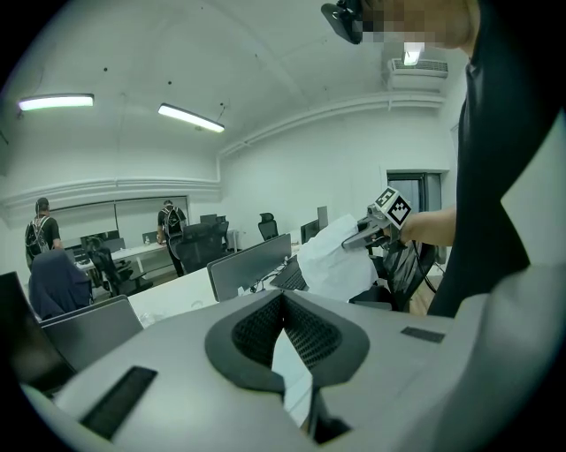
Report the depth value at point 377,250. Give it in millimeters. It's roughly 1970mm from the lens.
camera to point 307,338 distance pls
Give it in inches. It's 2.8in away.
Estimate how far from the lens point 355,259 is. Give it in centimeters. I'd estimate 33.9cm.
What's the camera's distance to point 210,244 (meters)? It's about 1.393m away.
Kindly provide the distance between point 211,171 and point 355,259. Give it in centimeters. Roughly 426.5cm in a straight line.
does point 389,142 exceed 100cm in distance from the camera Yep
